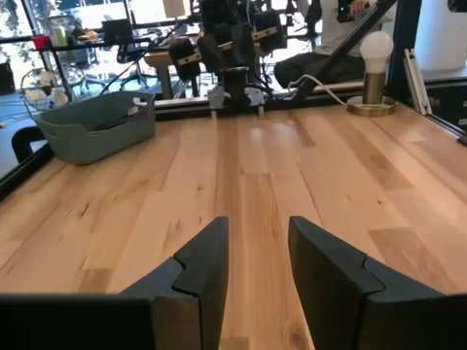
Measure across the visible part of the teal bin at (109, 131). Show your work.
True size ≈ 19.7 cm
Opposite edges: (48, 143), (154, 112)
Size in the image = √((154 - 48)² + (143 - 112)²) = 110 px
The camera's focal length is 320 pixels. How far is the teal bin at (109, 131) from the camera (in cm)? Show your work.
Depth = focal length · true size / size in the image = 320 · 19.7 / 110 = 57.3 cm
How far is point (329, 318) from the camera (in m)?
0.074
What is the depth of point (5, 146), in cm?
318.8
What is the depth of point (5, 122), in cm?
364.3
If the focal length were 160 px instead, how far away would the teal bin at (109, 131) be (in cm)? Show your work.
Depth = focal length · true size / size in the image = 160 · 19.7 / 110 = 28.7 cm
